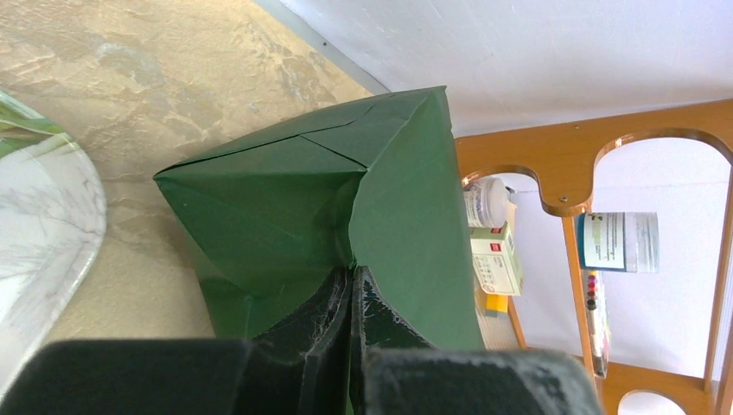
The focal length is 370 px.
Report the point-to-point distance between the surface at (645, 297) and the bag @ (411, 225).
0.656 m
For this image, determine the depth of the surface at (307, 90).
0.288 m
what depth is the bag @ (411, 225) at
0.187 m
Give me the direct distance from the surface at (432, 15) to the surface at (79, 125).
0.245 m
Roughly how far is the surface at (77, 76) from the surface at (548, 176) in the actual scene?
0.357 m
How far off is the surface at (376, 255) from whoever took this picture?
0.158 m
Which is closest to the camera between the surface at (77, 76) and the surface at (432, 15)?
The surface at (77, 76)
